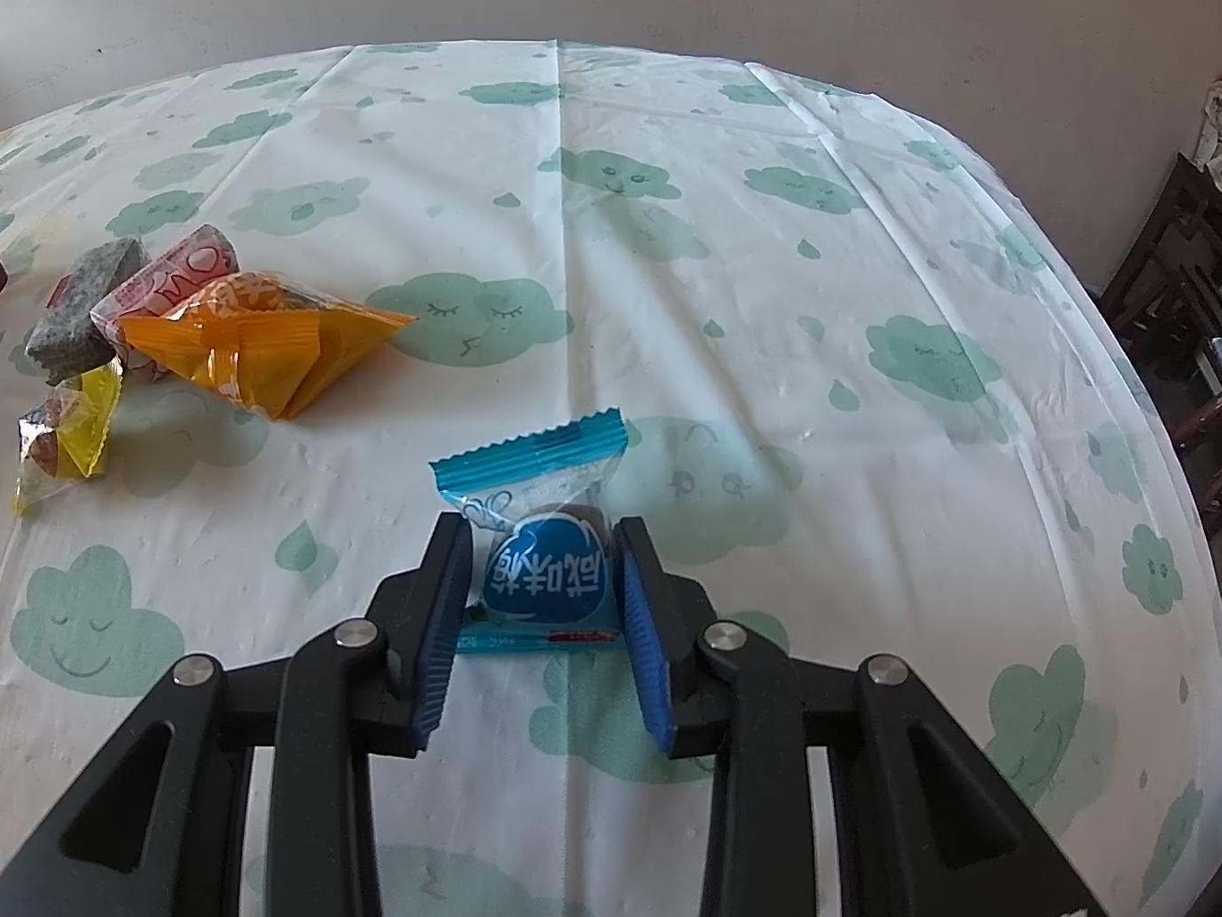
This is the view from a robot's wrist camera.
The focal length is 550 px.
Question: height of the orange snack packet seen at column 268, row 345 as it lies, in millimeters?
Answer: As it sits, the orange snack packet seen at column 268, row 345 is 34 mm tall.

